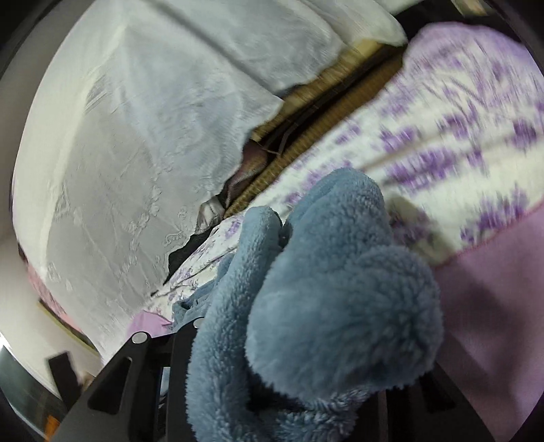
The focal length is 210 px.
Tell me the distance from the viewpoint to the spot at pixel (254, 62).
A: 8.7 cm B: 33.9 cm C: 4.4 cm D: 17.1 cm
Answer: B
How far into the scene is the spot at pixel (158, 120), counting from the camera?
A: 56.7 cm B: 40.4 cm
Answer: B
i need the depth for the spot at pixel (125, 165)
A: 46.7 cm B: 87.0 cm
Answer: A
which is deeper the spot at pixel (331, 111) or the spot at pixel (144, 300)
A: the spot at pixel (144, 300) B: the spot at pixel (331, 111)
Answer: A
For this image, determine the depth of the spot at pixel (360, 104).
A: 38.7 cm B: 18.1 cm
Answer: A
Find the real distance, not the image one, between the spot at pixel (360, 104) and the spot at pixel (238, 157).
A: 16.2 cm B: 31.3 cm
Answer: B
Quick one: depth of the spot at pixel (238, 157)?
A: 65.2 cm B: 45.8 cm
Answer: B
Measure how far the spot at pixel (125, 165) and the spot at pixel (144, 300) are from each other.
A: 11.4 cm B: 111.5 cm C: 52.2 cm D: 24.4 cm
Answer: C
